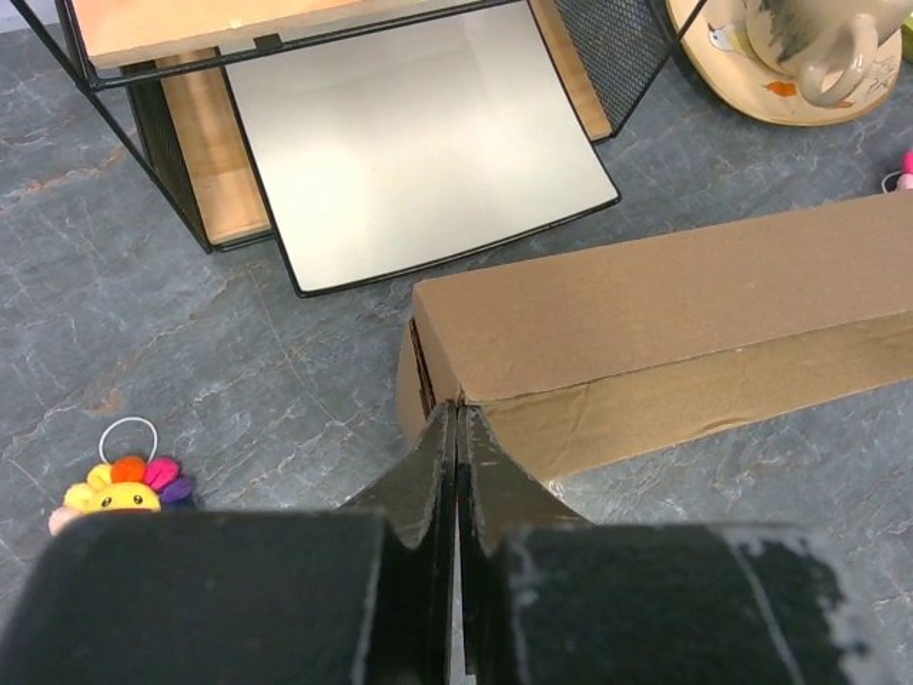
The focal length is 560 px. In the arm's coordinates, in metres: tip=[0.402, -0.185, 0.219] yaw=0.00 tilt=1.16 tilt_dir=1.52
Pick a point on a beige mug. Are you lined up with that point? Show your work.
Beige mug: pixel (806, 39)
Going straight down, the gripper lands at: (422, 464)
Gap right in the image ≈ 0.258 m
Gap up in the image ≈ 0.284 m
Image right, in the arm's axes = (cos(yaw), sin(yaw)) = (cos(0.00), sin(0.00)) = (1.000, 0.000)
Image up, in the arm's axes = (-sin(yaw), cos(yaw)) = (0.000, 1.000)
Move = gap right × image right + gap up × image up = 0.258 × (1.000, 0.000) + 0.284 × (0.000, 1.000) = (0.258, 0.284) m
Target = tip + move = (0.402, -0.185) + (0.258, 0.284) = (0.660, 0.099) m
Length of the move = √(0.258² + 0.284²) = 0.384 m
Lined up (within 0.02 m)? 0.384 ≥ 0.02, so no
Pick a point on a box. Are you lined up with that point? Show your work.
Box: pixel (604, 356)
Going straight down, the gripper lands at: (422, 464)
Gap right in the image ≈ 0.043 m
Gap up in the image ≈ 0.017 m
Image right, in the arm's axes = (cos(yaw), sin(yaw)) = (cos(0.00), sin(0.00)) = (1.000, 0.000)
Image up, in the arm's axes = (-sin(yaw), cos(yaw)) = (0.000, 1.000)
Move = gap right × image right + gap up × image up = 0.043 × (1.000, 0.000) + 0.017 × (0.000, 1.000) = (0.043, 0.017) m
Target = tip + move = (0.402, -0.185) + (0.043, 0.017) = (0.445, -0.168) m
Length of the move = √(0.043² + 0.017²) = 0.046 m
Lined up (within 0.02 m)? 0.046 ≥ 0.02, so no
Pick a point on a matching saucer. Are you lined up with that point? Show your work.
Matching saucer: pixel (762, 93)
Going straight down, the gripper lands at: (422, 464)
Gap right in the image ≈ 0.259 m
Gap up in the image ≈ 0.281 m
Image right, in the arm's axes = (cos(yaw), sin(yaw)) = (cos(0.00), sin(0.00)) = (1.000, 0.000)
Image up, in the arm's axes = (-sin(yaw), cos(yaw)) = (0.000, 1.000)
Move = gap right × image right + gap up × image up = 0.259 × (1.000, 0.000) + 0.281 × (0.000, 1.000) = (0.259, 0.281) m
Target = tip + move = (0.402, -0.185) + (0.259, 0.281) = (0.661, 0.096) m
Length of the move = √(0.259² + 0.281²) = 0.382 m
Lined up (within 0.02 m)? 0.382 ≥ 0.02, so no
